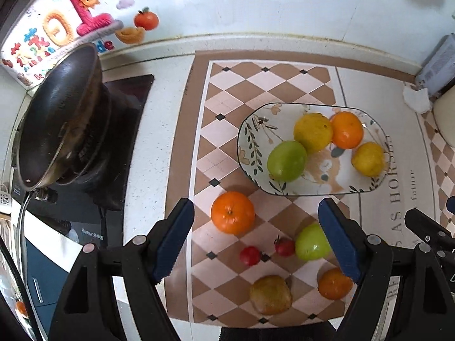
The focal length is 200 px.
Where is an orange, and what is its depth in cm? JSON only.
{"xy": [233, 214], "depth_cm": 24.6}
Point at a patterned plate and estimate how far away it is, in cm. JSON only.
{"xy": [328, 174], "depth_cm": 30.6}
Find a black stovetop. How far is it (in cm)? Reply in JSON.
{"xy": [95, 200], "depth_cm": 28.1}
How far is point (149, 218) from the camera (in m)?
0.282
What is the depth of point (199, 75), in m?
0.385
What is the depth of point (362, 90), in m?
0.381
